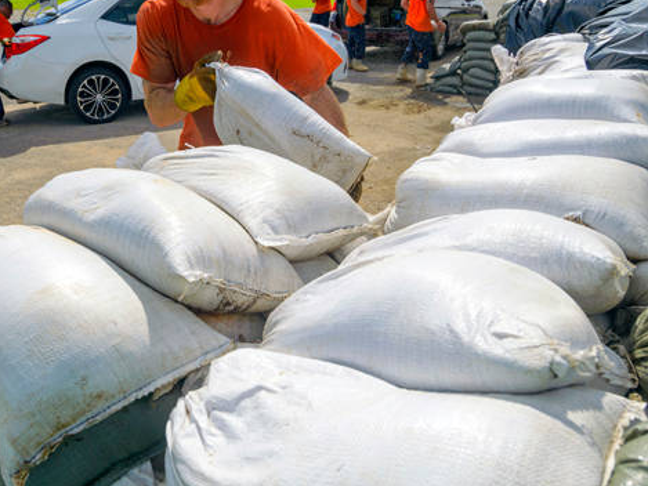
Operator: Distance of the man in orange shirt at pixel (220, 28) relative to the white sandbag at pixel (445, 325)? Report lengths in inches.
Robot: 41
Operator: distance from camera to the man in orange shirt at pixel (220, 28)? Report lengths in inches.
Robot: 66
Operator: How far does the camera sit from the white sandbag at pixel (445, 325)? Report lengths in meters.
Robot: 0.92
